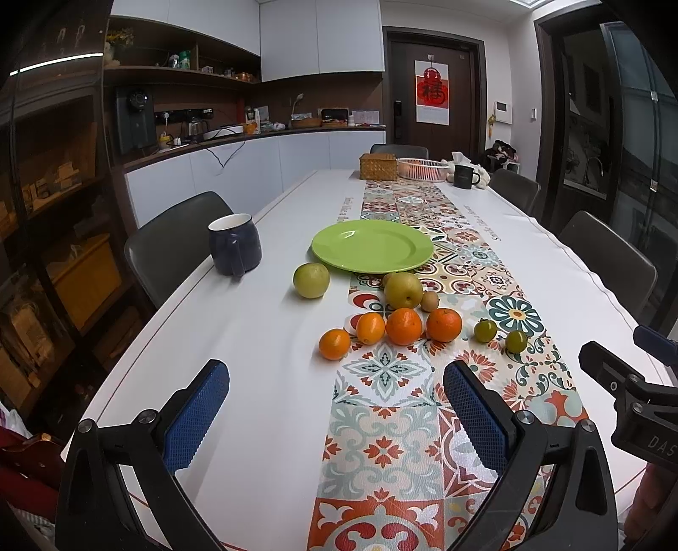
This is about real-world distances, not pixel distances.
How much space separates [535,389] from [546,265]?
1.148 ft

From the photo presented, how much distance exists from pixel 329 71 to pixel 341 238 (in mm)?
1913

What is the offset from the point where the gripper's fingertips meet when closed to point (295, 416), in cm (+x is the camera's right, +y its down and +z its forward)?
(-3.7, 8.1, 8.4)

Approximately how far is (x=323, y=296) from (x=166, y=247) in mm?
343

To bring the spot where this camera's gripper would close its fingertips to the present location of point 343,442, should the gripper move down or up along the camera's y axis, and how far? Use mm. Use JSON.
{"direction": "down", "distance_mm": 95}

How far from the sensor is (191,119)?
1260 millimetres

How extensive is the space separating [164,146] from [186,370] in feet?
4.743

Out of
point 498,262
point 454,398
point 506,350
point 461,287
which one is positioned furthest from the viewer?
point 498,262

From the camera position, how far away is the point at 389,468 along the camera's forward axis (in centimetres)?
16.9

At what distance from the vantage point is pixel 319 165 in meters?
2.005

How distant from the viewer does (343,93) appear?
6.041ft

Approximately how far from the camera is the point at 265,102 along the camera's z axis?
194.3 centimetres

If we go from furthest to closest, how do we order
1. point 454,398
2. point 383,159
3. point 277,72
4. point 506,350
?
point 277,72 → point 383,159 → point 506,350 → point 454,398

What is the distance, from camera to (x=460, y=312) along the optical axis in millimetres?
322

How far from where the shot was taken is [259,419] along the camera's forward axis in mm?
211

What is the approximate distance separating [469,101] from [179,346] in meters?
2.853

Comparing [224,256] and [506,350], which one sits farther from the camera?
[224,256]

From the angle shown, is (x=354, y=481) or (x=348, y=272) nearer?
(x=354, y=481)

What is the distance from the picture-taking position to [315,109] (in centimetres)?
195.4

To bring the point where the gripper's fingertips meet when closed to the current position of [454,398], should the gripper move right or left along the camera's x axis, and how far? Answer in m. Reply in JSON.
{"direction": "right", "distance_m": 0.051}

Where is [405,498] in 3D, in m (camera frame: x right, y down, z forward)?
(0.053, 0.159, 0.145)

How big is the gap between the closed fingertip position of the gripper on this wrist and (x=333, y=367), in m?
0.139

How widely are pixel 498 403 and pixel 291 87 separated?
262.3 centimetres

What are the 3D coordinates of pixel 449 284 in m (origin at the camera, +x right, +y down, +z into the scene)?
(0.174, -0.006, 0.376)

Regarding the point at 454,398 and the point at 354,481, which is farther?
the point at 354,481

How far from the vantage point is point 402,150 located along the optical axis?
138.5 cm

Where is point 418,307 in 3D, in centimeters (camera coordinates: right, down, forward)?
(11.0, 2.6, 33.3)
